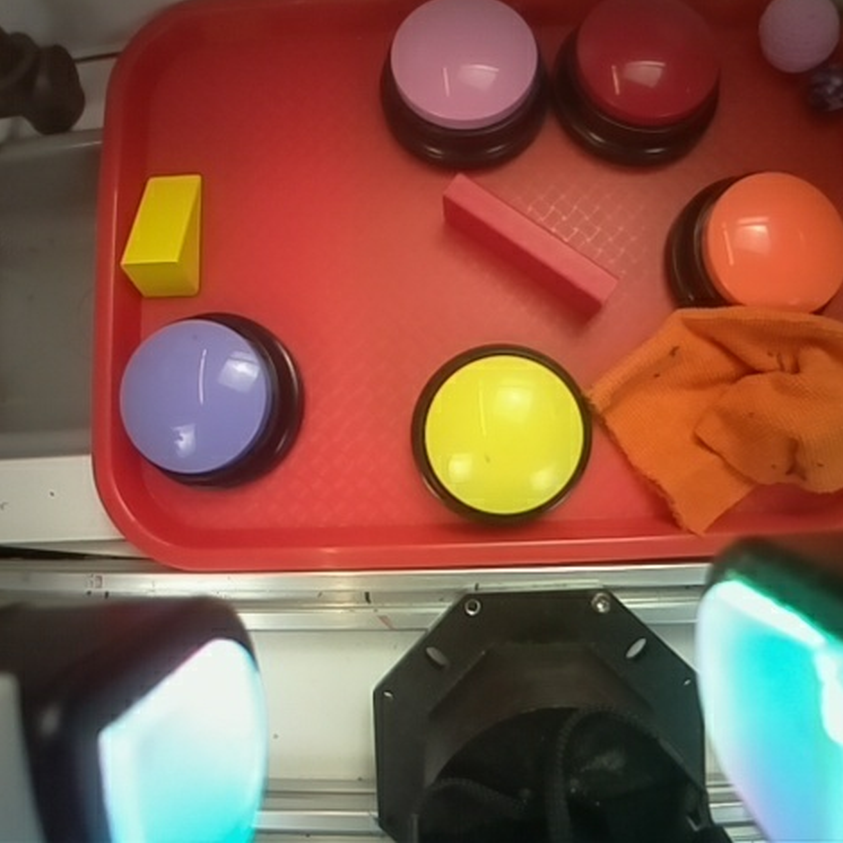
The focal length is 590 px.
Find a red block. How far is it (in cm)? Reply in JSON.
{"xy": [530, 244], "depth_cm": 28.2}
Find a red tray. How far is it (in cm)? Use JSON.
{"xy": [316, 180], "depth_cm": 31.5}
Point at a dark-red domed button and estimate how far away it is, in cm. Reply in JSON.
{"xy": [643, 63], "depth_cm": 28.5}
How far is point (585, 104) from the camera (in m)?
0.29
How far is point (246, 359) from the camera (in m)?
0.28
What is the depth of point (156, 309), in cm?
31.5
